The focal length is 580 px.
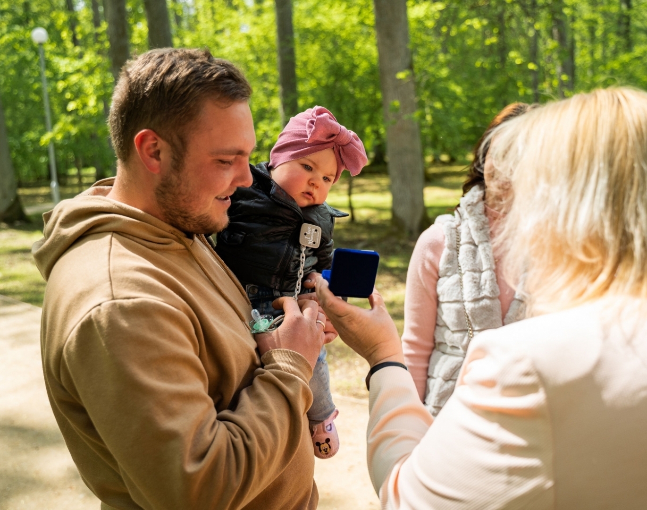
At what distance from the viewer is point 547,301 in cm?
125

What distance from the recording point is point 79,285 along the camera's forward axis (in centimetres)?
139

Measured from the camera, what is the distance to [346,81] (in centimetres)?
1149

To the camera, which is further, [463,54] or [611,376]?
[463,54]

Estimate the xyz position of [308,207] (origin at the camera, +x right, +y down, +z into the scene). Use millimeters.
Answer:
(-67, -213, 2594)

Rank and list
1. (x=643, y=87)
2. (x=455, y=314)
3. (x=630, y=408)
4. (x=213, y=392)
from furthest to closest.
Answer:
(x=643, y=87), (x=455, y=314), (x=213, y=392), (x=630, y=408)

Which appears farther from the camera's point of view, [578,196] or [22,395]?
[22,395]

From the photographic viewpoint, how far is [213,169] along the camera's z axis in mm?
1711

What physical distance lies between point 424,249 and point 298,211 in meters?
0.62

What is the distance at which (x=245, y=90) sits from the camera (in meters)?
1.74

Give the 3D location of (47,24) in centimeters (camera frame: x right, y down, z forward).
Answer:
(-951, -792, 2006)

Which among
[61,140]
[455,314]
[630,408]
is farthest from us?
[61,140]

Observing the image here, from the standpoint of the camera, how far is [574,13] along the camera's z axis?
9500mm

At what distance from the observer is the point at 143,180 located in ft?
5.61

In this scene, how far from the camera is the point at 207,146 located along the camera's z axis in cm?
167

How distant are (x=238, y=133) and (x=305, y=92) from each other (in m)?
10.4

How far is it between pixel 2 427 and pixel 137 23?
34.6 feet

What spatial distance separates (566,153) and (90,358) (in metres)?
1.14

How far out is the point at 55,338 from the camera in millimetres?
1391

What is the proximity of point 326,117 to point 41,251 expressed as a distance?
1339 mm

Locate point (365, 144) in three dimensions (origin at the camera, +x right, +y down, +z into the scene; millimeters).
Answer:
(815, -2114, 11180)

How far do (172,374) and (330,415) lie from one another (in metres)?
1.16

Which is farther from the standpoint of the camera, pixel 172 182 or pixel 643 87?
pixel 643 87
